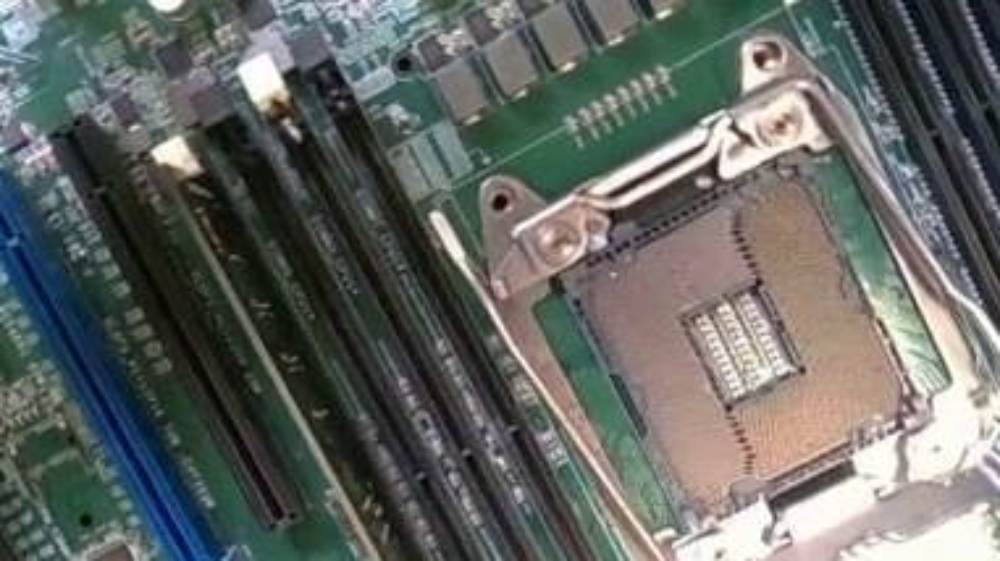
1. Estimate, in the real 3D scene, the distance from the motherboard at (108,512) to the empty processor socket at (736,352). Use a full sentence.
The 3D distance between the motherboard and the empty processor socket comes to 5.2 inches.
2. Quick one: is the empty processor socket under 1 inch wide? Yes or no?
no
